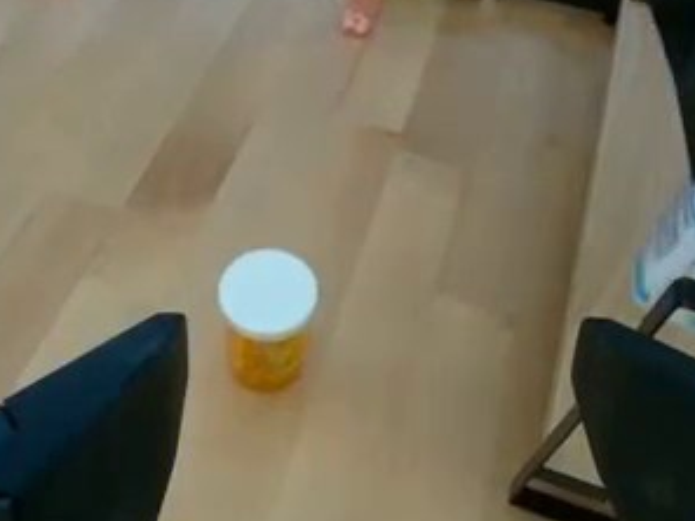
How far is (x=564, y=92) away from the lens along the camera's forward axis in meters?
0.54

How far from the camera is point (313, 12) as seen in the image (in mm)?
566

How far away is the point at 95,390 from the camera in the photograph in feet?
0.26

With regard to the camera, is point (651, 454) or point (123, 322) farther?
point (123, 322)

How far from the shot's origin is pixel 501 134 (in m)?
0.51

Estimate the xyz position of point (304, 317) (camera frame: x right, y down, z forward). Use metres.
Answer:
(-0.020, 0.025, 0.338)

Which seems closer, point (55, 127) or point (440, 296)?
point (440, 296)

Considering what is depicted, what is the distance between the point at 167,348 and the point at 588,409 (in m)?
0.06

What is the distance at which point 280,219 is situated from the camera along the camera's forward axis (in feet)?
1.48

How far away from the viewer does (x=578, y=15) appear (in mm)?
600

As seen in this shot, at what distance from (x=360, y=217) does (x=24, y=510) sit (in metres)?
0.40

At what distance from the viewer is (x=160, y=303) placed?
16.10 inches

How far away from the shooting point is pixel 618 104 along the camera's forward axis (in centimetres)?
47.4

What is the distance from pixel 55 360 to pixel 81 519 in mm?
335

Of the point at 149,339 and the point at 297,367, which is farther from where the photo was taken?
the point at 297,367

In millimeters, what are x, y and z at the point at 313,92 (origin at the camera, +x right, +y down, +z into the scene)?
(-24, -115, 516)

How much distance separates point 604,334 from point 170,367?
57mm

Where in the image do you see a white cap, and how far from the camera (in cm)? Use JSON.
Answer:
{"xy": [266, 317], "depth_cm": 33.5}
